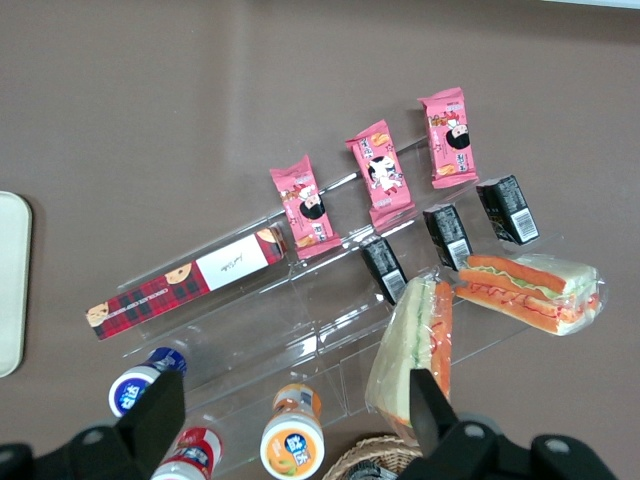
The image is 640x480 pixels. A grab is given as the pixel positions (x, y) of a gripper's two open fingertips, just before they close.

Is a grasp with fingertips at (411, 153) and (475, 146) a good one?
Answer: Yes

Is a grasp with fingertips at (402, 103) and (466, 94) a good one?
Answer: No

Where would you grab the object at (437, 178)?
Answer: [[410, 149], [474, 137]]

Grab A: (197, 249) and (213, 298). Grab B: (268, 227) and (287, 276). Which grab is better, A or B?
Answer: A

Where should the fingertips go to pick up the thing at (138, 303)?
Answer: [[182, 258], [203, 302]]

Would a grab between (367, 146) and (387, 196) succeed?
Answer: No

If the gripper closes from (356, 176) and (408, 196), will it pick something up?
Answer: No

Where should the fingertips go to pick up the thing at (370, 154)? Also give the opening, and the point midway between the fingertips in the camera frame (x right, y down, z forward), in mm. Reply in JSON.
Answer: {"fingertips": [[356, 189], [404, 172]], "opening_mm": 68, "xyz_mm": [74, -79, 511]}

